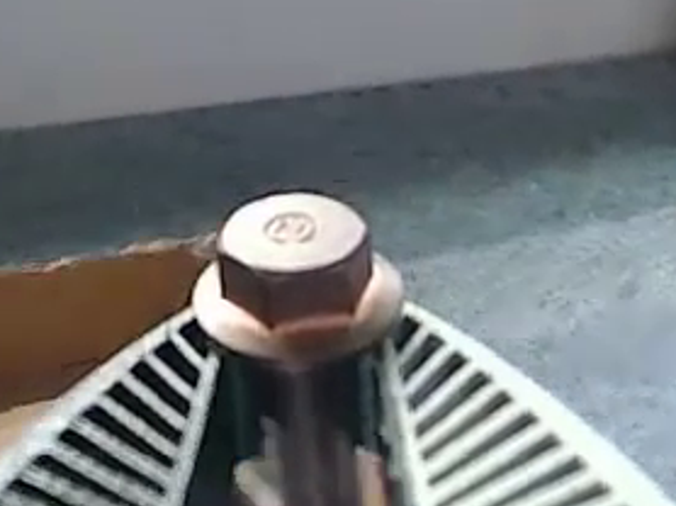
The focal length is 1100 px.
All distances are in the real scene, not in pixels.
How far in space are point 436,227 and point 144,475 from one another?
1.242 ft

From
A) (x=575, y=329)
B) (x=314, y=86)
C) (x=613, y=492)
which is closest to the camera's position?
(x=613, y=492)

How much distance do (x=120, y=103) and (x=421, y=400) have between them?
18.98 inches

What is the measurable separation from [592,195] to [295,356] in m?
0.413

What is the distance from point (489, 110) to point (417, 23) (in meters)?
0.089

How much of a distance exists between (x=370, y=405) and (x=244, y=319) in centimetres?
1.6

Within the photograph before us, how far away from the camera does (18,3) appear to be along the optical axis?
0.504 metres

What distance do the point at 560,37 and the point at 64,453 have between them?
0.609 meters

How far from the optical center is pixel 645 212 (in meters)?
0.499

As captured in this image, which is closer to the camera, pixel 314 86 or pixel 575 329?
pixel 575 329

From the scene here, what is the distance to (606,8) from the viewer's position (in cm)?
67.0

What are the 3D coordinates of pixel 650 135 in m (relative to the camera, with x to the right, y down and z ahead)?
(0.158, -0.060, 0.554)

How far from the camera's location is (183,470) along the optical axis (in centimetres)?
9.9

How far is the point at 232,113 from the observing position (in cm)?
52.3

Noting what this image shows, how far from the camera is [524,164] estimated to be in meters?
0.519

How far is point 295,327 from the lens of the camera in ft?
0.368

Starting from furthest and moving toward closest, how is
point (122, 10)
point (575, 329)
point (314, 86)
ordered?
point (314, 86)
point (122, 10)
point (575, 329)

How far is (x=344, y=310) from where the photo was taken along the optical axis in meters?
0.112

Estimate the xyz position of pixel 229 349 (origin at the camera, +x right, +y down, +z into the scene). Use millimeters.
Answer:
(-11, 10, 113)

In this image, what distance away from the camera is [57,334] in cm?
38.5

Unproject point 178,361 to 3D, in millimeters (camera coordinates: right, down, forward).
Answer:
(-17, 11, 116)

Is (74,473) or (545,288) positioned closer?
(74,473)

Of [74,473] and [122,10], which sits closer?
[74,473]
